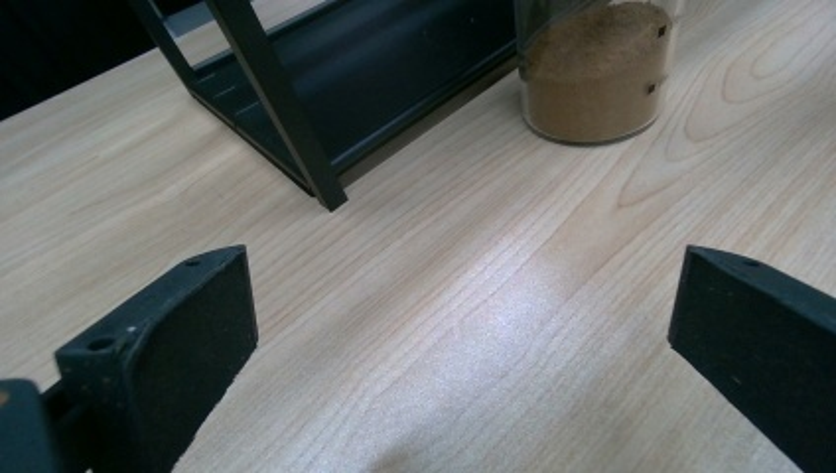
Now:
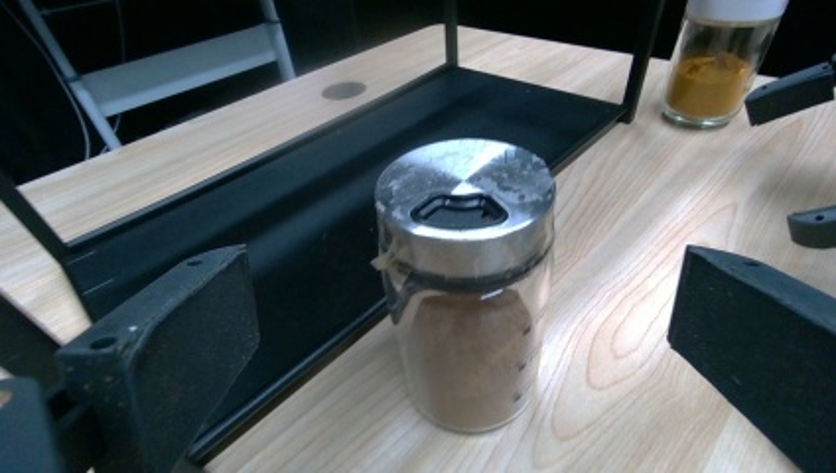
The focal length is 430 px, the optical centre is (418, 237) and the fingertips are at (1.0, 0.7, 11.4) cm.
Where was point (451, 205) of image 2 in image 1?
out of view
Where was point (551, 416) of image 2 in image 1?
[683, 126]
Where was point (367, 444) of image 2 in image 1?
[491, 163]
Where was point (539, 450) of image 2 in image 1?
[672, 149]
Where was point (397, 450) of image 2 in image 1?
[521, 164]
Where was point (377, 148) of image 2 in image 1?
out of view
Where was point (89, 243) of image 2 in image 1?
[211, 67]
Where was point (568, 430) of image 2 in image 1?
[704, 133]
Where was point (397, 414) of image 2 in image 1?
[519, 141]
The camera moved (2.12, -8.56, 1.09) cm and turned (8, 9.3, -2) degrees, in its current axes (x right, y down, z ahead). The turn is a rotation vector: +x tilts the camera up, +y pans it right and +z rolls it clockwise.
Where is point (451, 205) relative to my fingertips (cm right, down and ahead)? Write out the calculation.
Match in image 1: out of view, so can't triangulate
Depth by eye ≈ 12.5 cm
Right of the camera = (x - centre x) * depth / focal length = (451 - 418) * 12.5 / 430 = 1.0 cm
Down from the camera = (y - centre y) * depth / focal length = (205 - 237) * 12.5 / 430 = -0.9 cm
Offset = (right, down, depth) - fingertips = (1.0, -0.9, 12.5) - (1.0, 0.7, 11.4) = (0.0, -1.6, 1.1) cm
Between the fingers? no
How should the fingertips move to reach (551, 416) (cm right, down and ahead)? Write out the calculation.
Match in image 1: (683, 126)
Lens distortion: small
Corrected for the turn = (683, 126) rotated by (-8, -9.3, 2) degrees = (592, 202)
Disparity in y = 202 - 416 = -214 px
Pixels from centre = 202 - 237 = -35 px
Depth = (focal length * move down - pixels from centre * move ahead) / disparity = (430 * (-8.56) - (-35) * 1.09) / (-214) = (-3680.8 - (-38.15)) / (-214) = -3642.65 / (-214) = 17.0 cm
Right of the camera = (x - centre x) * depth / focal length = (551 - 418) * 17.0 / 430 = 5.3 cm
Down from the camera = (y - centre y) * depth / focal length = (416 - 237) * 17.0 / 430 = 7.1 cm
Offset = (right, down, depth) - fingertips = (5.3, 7.1, 17.0) - (1.0, 0.7, 11.4) = (4.3, 6.4, 5.6) cm
Between the fingers? no
